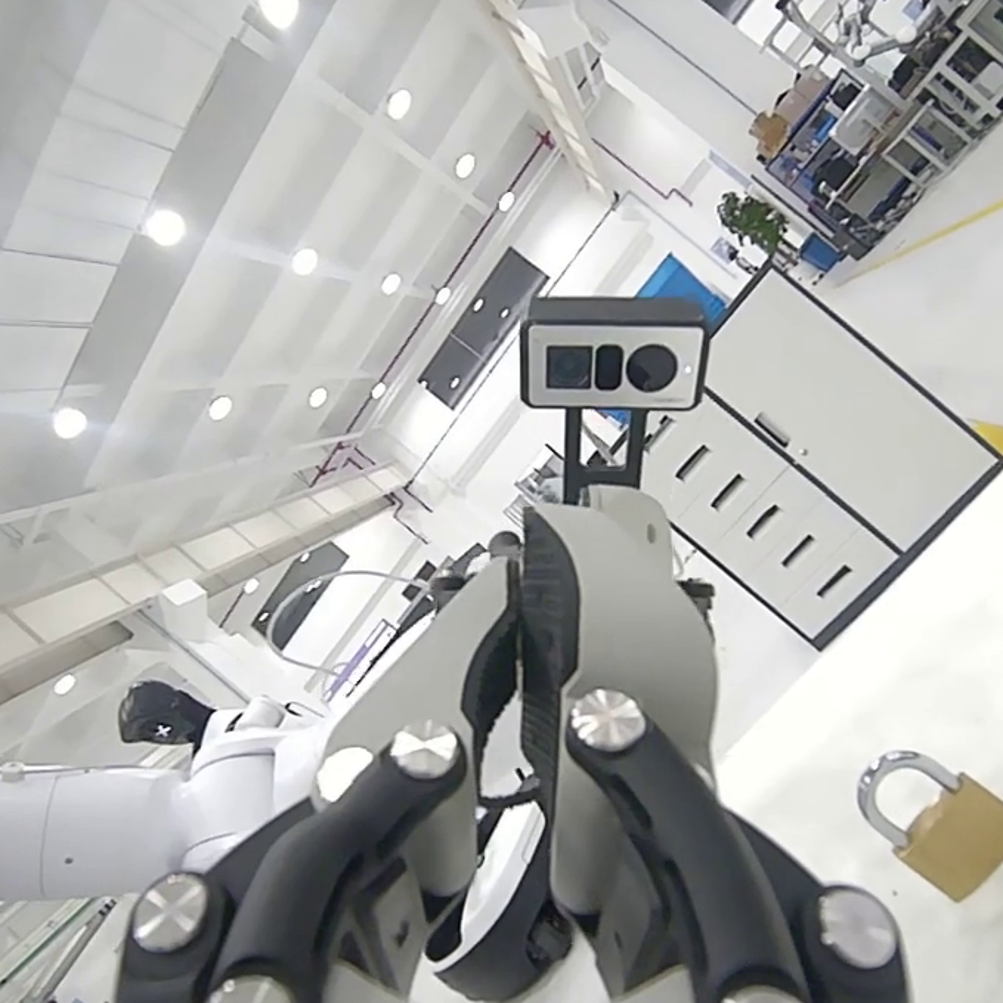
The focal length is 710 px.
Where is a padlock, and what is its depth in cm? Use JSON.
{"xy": [941, 826], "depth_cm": 28.1}
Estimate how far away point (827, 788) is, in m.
0.42
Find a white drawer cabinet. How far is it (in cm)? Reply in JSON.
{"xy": [827, 457], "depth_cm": 198.5}
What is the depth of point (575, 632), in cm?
10.0
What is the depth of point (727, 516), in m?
2.08
